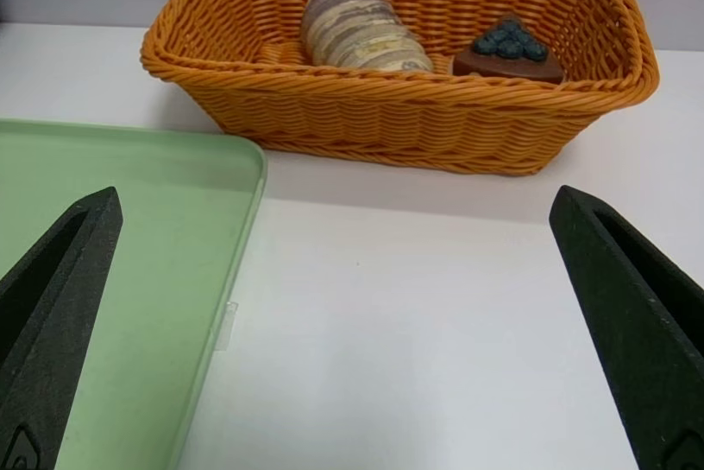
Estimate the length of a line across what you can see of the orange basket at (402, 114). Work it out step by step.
True size ≈ 29.5 cm
Opposite edges: (142, 47), (656, 60)
Size in pixels = √((656 - 142)² + (60 - 47)²) = 514 px
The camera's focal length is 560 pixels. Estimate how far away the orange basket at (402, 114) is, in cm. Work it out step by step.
Distance from the camera = focal length · true size / size in pixels = 560 · 29.5 / 514 = 32.1 cm
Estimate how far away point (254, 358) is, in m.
0.298
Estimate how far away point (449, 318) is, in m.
0.306
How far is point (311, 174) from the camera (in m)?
0.389
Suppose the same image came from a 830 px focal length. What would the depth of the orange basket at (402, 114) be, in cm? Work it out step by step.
Distance from the camera = focal length · true size / size in pixels = 830 · 29.5 / 514 = 47.6 cm
